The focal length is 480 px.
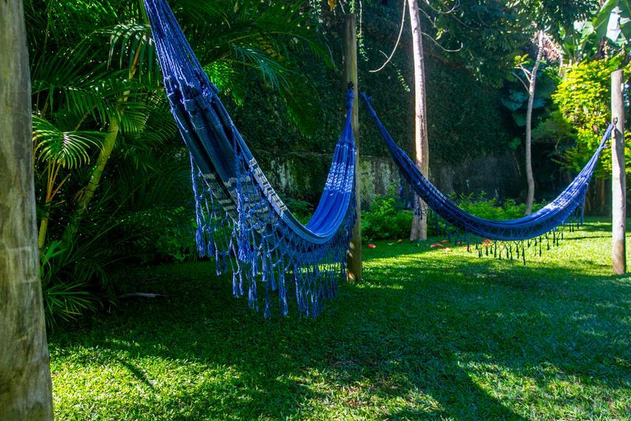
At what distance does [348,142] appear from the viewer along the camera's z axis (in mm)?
3058

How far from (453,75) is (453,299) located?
751 centimetres

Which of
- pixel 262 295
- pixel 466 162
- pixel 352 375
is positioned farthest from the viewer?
pixel 466 162

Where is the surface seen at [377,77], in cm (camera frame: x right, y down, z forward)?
(100, -215, 779)

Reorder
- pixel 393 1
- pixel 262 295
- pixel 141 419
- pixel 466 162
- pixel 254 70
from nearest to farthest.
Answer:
pixel 141 419 < pixel 262 295 < pixel 254 70 < pixel 393 1 < pixel 466 162

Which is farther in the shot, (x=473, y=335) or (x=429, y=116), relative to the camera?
(x=429, y=116)

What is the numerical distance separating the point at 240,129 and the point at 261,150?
429 millimetres

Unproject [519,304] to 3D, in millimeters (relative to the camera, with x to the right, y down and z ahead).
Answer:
(1168, 537, 2738)

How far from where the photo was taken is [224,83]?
3045mm

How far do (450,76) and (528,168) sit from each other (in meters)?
2.35

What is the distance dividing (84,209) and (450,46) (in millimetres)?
6105

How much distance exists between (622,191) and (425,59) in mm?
5793

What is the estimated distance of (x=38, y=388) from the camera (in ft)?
2.53

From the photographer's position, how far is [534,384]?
1627 mm

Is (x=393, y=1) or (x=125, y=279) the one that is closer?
(x=125, y=279)

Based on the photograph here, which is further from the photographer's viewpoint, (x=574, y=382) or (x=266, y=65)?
(x=266, y=65)

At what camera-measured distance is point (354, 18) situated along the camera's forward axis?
3.15 m

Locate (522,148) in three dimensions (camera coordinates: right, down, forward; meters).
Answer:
(4.67, -1.40, 10.81)

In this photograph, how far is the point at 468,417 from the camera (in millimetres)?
1406

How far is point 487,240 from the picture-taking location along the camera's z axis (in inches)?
131

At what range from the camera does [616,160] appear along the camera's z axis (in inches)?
140

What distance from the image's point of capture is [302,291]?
2.30 meters

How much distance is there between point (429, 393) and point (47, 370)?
1183mm
